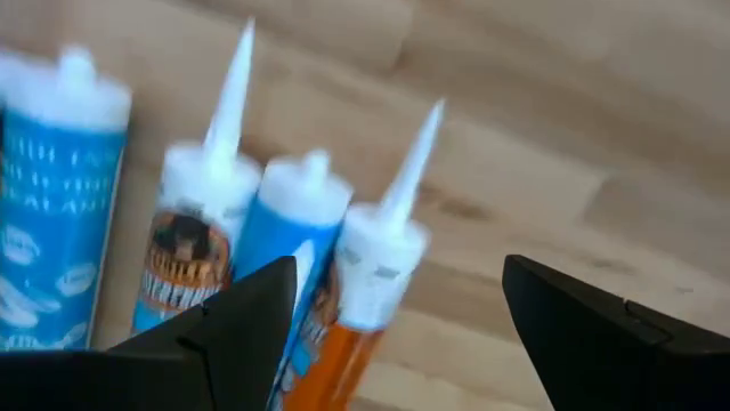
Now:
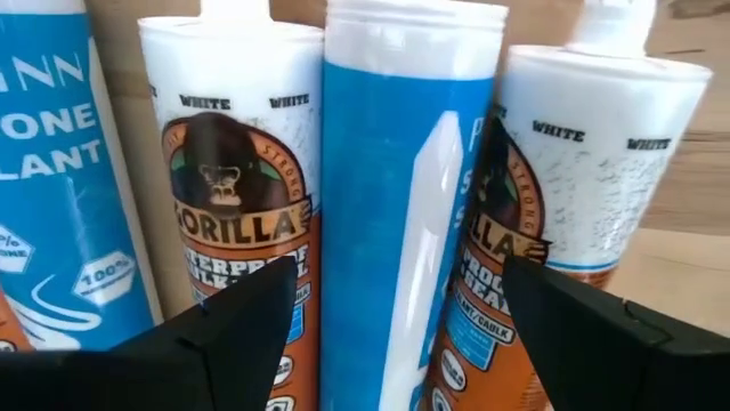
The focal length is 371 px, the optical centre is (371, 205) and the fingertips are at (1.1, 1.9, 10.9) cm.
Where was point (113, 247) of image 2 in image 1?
[89, 260]
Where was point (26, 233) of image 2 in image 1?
[44, 242]
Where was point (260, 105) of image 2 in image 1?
[219, 210]
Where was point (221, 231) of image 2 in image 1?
[175, 270]
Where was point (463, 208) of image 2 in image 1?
[313, 287]
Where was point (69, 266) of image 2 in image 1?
[57, 268]
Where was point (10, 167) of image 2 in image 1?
[56, 206]
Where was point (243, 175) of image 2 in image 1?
[197, 244]
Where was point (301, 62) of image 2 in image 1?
[246, 191]
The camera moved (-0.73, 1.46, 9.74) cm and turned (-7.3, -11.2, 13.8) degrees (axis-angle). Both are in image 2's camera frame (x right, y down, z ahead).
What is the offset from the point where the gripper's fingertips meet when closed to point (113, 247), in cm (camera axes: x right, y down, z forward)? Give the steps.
Same point in image 1: (89, 260)
Lens distortion: small
With the camera's turn undone = (89, 260) rotated by (7.3, 11.2, -13.8) degrees = (206, 258)
Shift in x = 206 - 113 = 93 px
Pixels from centre = 206 - 371 = -165 px
Depth = (focal length × move right - pixels from centre × move ahead) / shift = (371 × (-0.73) - (-165) × 9.74) / 93 = (-270.83 - (-1607.1)) / 93 = 1336.27 / 93 = 14.4 cm
Right of the camera ≈ -10.2 cm
Down from the camera ≈ 1.6 cm
From the fingertips = (right, down, depth) - fingertips = (-10.2, 1.6, 14.4) - (1.1, 1.9, 10.9) = (-11.3, -0.3, 3.5) cm
Would the fingertips close on that exact spot? no
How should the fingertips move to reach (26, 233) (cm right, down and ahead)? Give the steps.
Same point in image 1: (44, 242)
Lens distortion: small
With the camera's turn undone = (44, 242) rotated by (7.3, 11.2, -13.8) degrees = (168, 251)
Shift in x = 168 - 26 = 142 px
Pixels from centre = 168 - 371 = -203 px
Depth = (focal length × move right - pixels from centre × move ahead) / shift = (371 × (-0.73) - (-203) × 9.74) / 142 = (-270.83 - (-1977.22)) / 142 = 1706.39 / 142 = 12.0 cm
Right of the camera = (x - centre x) × depth / focal length = (26 - 371) × 12.0 / 371 = -11.2 cm
Down from the camera = (y - centre y) × depth / focal length = (233 - 205) × 12.0 / 371 = 0.9 cm
From the fingertips = (right, down, depth) - fingertips = (-11.2, 0.9, 12.0) - (1.1, 1.9, 10.9) = (-12.3, -1.0, 1.1) cm
Would the fingertips close on that exact spot? no
